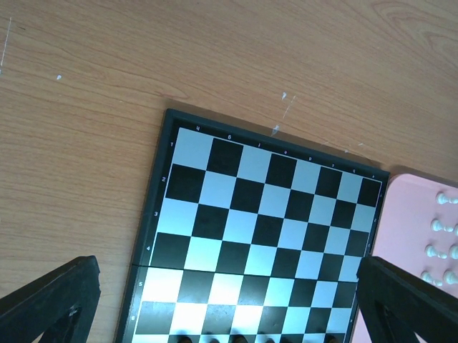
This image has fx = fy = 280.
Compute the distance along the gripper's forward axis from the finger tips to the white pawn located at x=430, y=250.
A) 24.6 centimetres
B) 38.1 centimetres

A)

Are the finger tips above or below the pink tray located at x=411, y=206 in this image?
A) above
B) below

B)

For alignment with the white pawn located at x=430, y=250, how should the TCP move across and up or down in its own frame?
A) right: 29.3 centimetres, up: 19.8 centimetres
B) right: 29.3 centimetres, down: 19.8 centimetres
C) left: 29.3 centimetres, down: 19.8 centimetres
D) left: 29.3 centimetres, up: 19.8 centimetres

B)

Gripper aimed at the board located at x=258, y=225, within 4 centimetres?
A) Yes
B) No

B)

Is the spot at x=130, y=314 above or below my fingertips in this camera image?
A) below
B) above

A)

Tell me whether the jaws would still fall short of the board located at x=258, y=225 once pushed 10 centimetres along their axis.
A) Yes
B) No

A)

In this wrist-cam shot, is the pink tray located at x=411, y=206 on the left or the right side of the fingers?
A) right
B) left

A)

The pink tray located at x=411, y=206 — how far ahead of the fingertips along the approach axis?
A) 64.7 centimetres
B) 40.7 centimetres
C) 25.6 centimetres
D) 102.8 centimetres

C)

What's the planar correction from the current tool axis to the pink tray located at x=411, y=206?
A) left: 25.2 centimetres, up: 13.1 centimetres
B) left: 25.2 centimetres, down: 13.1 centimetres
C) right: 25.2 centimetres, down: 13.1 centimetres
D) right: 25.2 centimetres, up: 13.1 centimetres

C)

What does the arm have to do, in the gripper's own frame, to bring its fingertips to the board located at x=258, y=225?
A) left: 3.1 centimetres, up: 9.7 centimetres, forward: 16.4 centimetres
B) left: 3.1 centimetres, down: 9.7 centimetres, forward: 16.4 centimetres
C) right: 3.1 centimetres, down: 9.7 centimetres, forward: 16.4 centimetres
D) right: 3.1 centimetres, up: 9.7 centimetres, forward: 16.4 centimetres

C)

